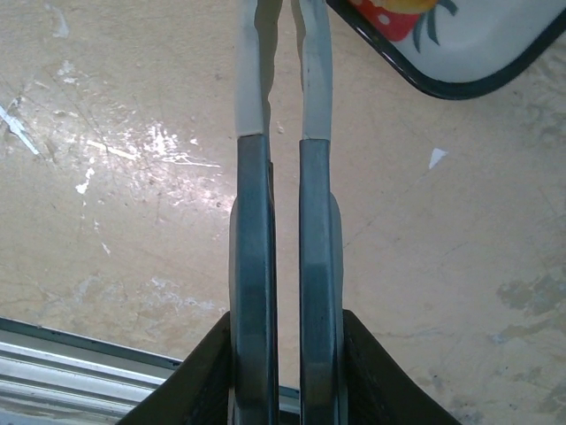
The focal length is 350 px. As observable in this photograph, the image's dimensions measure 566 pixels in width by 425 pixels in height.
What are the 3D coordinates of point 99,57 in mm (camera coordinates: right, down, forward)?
(-93, -77, 173)

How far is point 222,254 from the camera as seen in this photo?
0.778ft

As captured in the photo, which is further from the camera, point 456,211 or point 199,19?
point 456,211

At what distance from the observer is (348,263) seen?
9.79 inches

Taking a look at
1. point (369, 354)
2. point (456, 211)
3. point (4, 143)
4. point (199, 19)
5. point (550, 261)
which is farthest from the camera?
point (550, 261)

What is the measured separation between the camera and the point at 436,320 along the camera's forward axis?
0.934 ft

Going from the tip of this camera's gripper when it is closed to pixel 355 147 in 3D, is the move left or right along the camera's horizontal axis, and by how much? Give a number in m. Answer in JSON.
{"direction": "right", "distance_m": 0.042}

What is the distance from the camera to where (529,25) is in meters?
0.172

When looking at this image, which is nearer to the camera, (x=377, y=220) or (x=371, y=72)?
(x=371, y=72)

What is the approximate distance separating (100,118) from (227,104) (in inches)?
2.75

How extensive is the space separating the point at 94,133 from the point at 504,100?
23.4 centimetres

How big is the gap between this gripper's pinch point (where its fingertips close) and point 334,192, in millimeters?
136

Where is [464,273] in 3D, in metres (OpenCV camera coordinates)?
(0.138, 0.047, 0.261)

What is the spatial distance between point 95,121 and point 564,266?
342mm

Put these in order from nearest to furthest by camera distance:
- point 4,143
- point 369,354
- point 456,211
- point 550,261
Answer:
point 369,354
point 4,143
point 456,211
point 550,261

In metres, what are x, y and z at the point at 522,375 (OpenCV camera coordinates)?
(0.231, 0.160, 0.332)

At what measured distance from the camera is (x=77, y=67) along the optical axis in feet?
0.573

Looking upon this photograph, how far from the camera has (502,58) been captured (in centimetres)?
17.6

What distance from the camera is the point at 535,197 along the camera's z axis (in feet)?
0.763

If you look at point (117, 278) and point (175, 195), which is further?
point (117, 278)

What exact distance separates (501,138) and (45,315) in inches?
13.19

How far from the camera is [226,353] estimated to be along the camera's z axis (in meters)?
0.076

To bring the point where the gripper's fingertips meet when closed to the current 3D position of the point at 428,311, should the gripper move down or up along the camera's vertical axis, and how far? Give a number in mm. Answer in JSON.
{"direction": "down", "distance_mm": 49}

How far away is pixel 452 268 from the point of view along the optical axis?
25.9 cm

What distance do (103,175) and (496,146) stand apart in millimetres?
239

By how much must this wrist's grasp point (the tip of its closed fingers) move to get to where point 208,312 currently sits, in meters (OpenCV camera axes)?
(-0.058, 0.045, 0.167)

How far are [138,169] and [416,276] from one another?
20.8 centimetres
